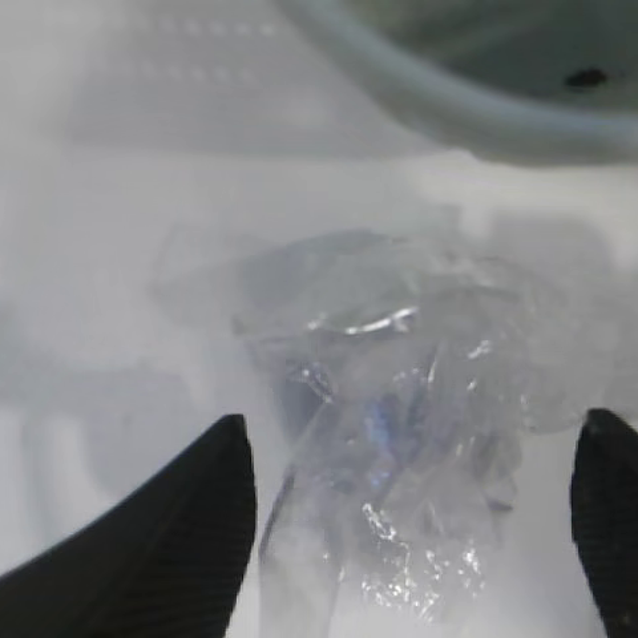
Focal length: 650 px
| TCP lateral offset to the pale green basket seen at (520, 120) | right 2.3 cm |
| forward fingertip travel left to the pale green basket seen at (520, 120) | 3.4 cm |
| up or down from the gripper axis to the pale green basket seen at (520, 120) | up |
